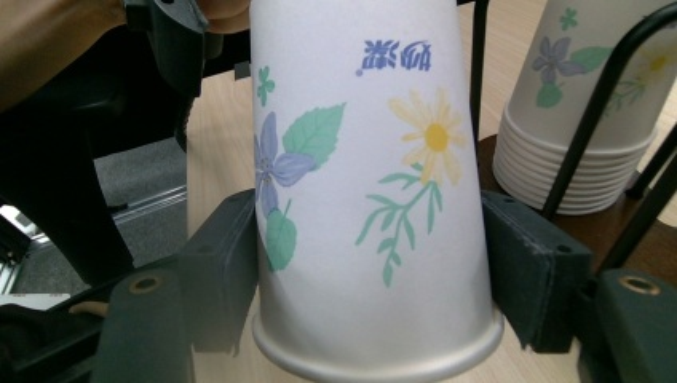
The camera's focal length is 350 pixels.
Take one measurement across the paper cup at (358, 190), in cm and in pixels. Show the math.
Physical size ≈ 4.3 cm
Opposite edges: (257, 192), (478, 189)
Apparent size = √((478 - 257)² + (192 - 189)²) = 221 px
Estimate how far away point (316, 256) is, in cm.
6.1
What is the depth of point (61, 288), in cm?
111.9
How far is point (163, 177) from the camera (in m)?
1.386
